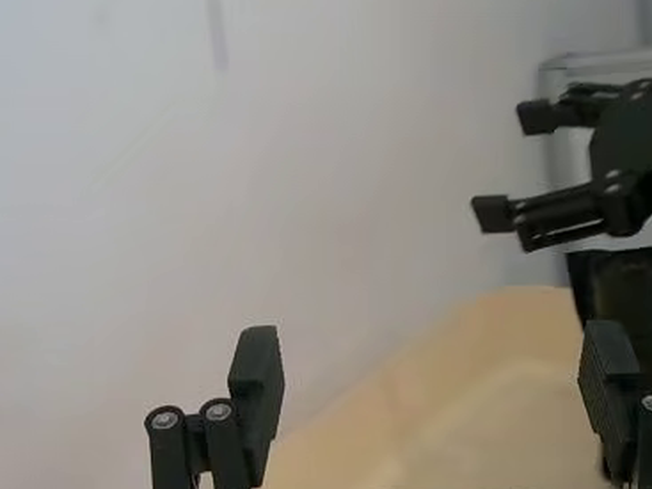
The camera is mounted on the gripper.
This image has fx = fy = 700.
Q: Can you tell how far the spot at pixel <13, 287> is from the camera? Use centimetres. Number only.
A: 39.5
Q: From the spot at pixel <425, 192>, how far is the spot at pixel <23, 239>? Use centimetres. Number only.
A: 33.2
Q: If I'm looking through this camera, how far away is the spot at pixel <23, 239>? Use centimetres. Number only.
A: 39.7
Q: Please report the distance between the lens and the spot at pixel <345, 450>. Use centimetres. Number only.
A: 49.1
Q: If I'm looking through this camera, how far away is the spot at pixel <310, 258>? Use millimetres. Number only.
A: 534
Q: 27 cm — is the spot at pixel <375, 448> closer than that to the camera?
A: No.
